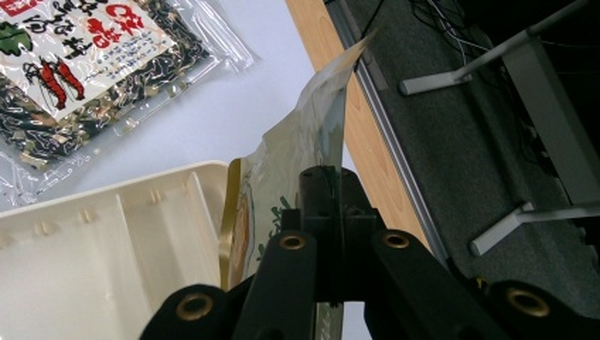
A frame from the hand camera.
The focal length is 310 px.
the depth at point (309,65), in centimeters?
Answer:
36.4 cm
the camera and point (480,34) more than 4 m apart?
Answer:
no
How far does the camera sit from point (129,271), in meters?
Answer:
0.240 m
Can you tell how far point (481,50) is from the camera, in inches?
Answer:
67.4 in
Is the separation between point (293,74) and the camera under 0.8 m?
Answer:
yes
